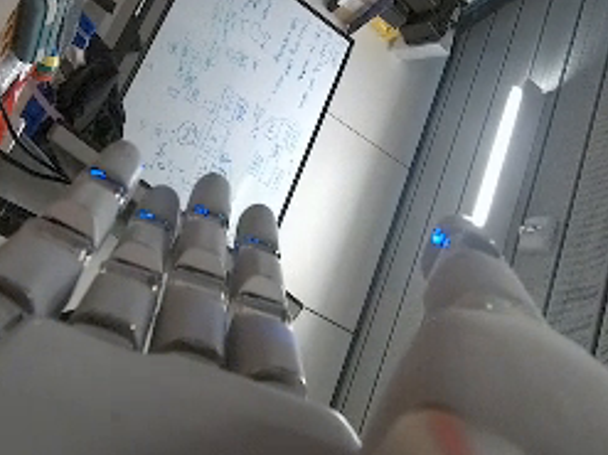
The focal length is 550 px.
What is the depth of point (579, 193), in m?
1.916
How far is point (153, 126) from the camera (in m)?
2.094
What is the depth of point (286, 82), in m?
2.338
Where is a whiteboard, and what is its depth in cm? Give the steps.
Position in the image: (227, 94)
Endpoints: (150, 45), (315, 127)
Size in pixels = √((315 − 150)² + (127 − 45)²) = 184 px
Physical size ≈ 74.4 cm
Depth = focal length × physical size ÷ size in pixels = 550 × 74.4 ÷ 184 = 222.4 cm
